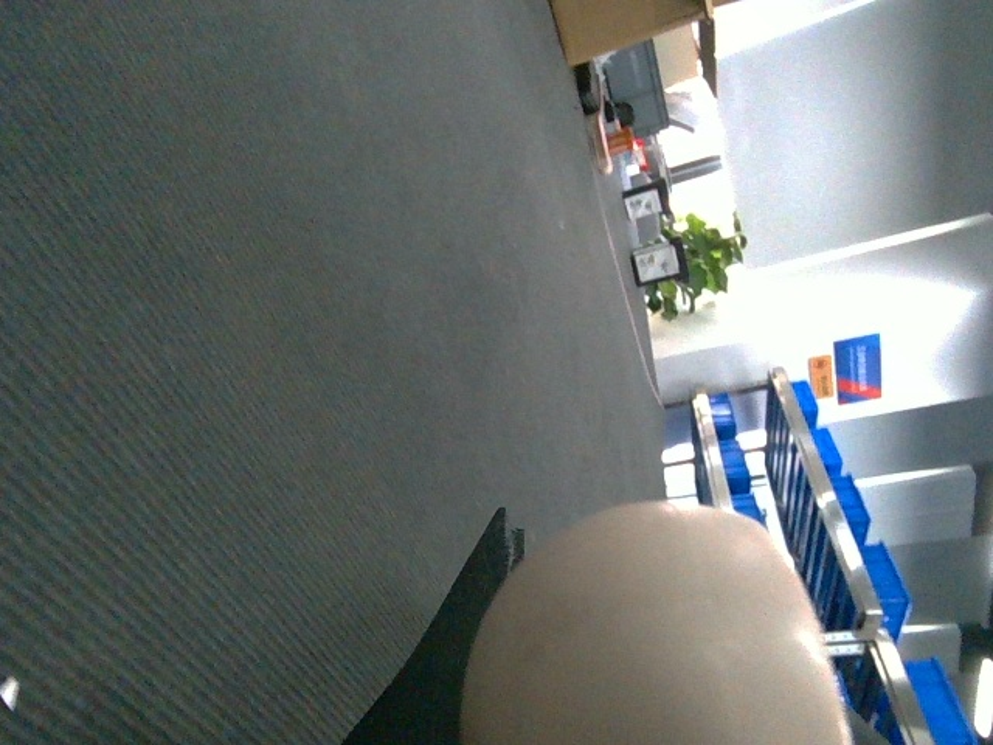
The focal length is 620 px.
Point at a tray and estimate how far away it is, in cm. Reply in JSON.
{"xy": [652, 637], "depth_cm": 6.8}
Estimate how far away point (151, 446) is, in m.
0.131
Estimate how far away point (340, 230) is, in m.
0.220
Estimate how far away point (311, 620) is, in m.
0.166
